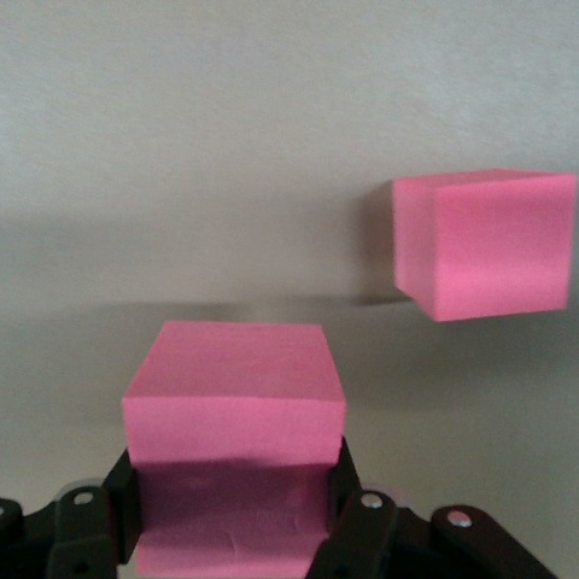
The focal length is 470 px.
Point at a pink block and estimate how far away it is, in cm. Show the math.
Location: (484, 238)
Opposite edges: (395, 246), (572, 242)
Size in the image = √((572 - 395)² + (246 - 242)²) = 177 px
Real size ≈ 8.0 cm
Distance from the camera = focal length · real size / size in the image = 470 · 8.0 / 177 = 21.2 cm
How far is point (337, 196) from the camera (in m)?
0.247
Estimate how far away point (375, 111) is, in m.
0.236
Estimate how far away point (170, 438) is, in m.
0.127
